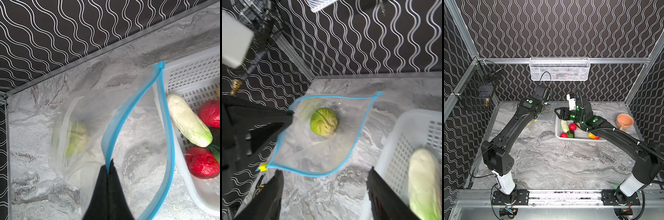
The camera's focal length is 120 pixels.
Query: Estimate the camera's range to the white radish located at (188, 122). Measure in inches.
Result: 11.1 in
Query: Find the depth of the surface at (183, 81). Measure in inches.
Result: 12.5 in
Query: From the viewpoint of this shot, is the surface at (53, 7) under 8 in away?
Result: no
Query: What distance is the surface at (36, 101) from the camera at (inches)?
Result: 17.9 in
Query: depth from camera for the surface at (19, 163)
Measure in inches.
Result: 16.6 in
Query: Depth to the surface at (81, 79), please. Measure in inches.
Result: 16.9 in
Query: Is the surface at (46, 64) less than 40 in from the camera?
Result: yes
